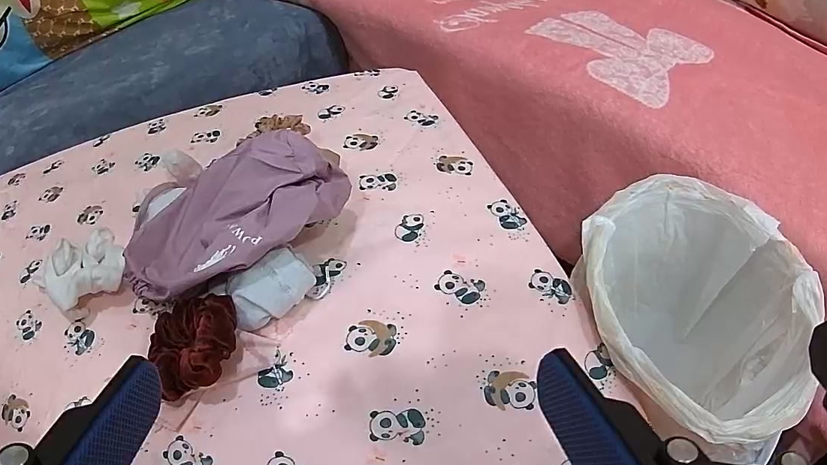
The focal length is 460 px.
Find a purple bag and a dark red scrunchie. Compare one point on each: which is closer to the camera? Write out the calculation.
Purple bag: at (254, 200), depth ≈ 32.7 cm
Dark red scrunchie: at (195, 336), depth ≈ 29.4 cm
Compare the depths: 29.4 < 32.7
Closer to the camera: dark red scrunchie
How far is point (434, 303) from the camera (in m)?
0.324
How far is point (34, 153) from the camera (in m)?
0.577
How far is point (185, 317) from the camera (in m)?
0.306
